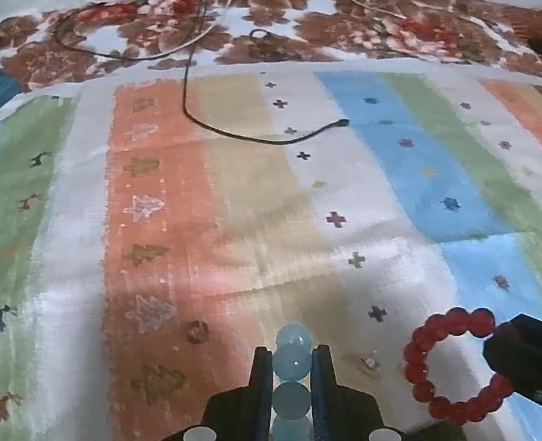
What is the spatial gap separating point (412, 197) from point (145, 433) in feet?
1.18

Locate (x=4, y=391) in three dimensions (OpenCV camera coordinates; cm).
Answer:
(-22.0, 13.1, 26.3)

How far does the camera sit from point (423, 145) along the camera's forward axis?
20.46 inches

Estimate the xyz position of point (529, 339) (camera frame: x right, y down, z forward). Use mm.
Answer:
(110, 48, 145)

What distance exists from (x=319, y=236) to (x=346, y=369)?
13.6 cm

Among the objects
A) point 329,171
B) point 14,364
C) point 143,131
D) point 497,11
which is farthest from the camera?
point 497,11

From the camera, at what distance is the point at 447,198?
446 millimetres

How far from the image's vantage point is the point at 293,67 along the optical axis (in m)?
0.66

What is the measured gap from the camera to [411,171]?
1.562ft

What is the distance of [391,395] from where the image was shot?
11.33 inches

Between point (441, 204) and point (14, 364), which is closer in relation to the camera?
point (14, 364)

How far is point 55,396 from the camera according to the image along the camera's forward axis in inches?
10.45

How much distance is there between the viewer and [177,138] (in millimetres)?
497

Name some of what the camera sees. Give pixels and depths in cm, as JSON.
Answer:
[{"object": "bedspread", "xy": [217, 194], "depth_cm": 43.4}]

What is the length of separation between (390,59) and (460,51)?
21.0 cm

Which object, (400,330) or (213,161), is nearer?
(400,330)

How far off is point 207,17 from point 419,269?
659mm

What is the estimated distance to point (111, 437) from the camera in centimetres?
24.6
